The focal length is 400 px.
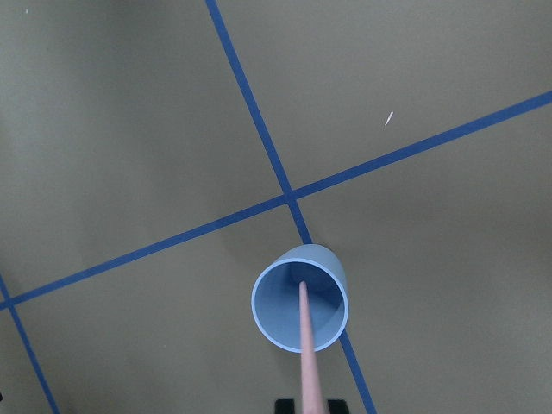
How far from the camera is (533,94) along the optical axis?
0.357 meters

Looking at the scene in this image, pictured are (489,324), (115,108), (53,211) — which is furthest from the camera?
(53,211)

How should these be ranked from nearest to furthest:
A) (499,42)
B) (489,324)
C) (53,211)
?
(499,42) < (489,324) < (53,211)

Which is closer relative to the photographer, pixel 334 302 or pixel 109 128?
pixel 334 302

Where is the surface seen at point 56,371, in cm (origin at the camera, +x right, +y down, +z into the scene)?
(-29.0, 21.8, 52.3)

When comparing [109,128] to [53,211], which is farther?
[53,211]

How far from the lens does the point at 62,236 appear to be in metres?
0.491

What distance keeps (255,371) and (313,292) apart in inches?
4.82

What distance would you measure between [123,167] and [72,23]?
0.170 m

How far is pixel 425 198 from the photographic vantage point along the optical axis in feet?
1.281

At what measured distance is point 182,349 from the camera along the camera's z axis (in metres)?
0.475

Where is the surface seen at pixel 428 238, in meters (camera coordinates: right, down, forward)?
(0.150, 0.032, 0.395)

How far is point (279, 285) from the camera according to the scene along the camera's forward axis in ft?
1.258

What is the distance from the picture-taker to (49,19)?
454 mm

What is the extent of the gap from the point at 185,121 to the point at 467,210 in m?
0.303

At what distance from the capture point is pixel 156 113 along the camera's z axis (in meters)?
0.440

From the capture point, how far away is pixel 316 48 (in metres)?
0.394

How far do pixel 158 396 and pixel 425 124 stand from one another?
0.440 metres

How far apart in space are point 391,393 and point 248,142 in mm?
308

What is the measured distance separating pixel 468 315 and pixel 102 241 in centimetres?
41.4

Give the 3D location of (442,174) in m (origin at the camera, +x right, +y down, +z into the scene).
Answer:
(0.159, -0.030, 0.384)

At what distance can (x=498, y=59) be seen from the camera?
35.9 cm
